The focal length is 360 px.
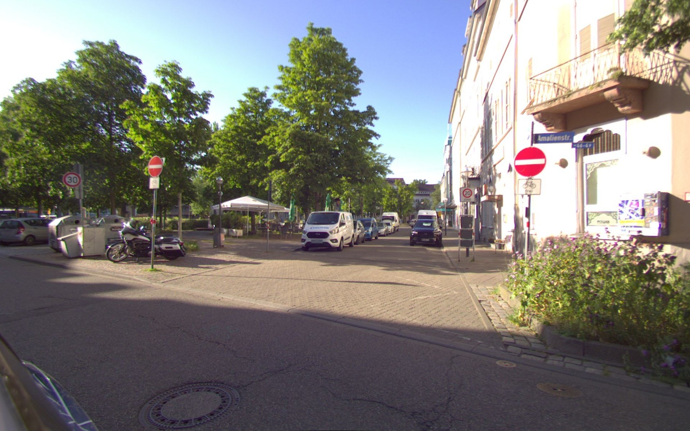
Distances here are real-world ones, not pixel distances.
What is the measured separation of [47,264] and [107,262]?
2319mm

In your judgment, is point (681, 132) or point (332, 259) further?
point (332, 259)

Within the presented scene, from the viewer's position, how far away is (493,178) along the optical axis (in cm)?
2250

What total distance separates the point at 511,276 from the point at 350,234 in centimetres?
1157

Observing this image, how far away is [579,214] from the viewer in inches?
418

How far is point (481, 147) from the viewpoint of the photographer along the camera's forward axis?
25946 mm

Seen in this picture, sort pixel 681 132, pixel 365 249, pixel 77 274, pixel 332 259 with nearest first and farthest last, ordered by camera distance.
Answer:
pixel 681 132 < pixel 77 274 < pixel 332 259 < pixel 365 249

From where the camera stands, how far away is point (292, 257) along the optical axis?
1346 centimetres

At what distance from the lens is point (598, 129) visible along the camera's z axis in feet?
33.7

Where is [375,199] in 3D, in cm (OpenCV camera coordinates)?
(496, -201, 4973)

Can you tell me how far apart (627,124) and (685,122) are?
118 centimetres

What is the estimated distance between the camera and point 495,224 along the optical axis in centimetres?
2112

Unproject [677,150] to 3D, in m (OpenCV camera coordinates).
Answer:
(7.86, -1.45, 8.35)

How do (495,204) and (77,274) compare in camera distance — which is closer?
(77,274)

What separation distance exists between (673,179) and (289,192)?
2092 centimetres

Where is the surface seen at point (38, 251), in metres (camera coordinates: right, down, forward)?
(-13.78, 1.66, 16.41)

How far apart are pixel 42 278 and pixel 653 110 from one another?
15.7m

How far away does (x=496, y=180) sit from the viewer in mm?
20299

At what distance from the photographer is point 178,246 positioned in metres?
12.3

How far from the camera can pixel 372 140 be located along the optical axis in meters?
27.8

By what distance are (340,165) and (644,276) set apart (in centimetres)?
2195

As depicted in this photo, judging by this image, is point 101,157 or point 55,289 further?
point 101,157

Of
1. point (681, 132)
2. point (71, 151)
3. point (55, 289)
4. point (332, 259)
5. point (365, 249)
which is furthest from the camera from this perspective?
point (71, 151)
